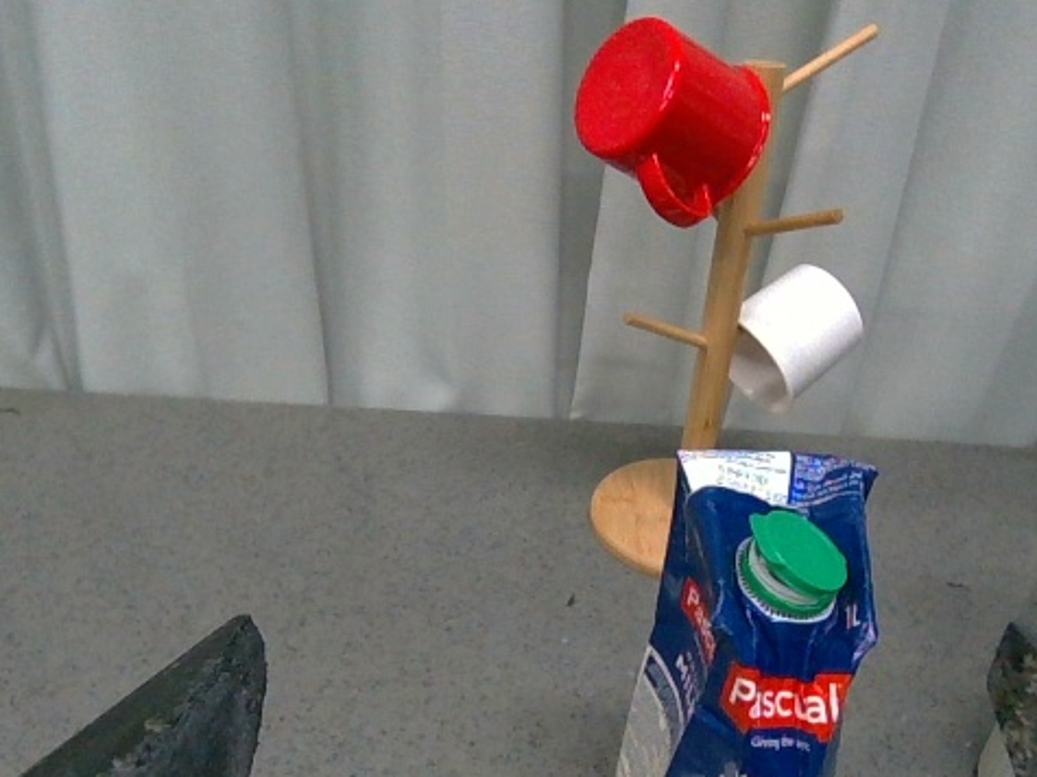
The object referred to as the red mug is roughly 9 cm long.
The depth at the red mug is 39 cm.
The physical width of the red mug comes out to 7 cm.
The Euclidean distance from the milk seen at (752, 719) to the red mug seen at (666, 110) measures 27 cm.
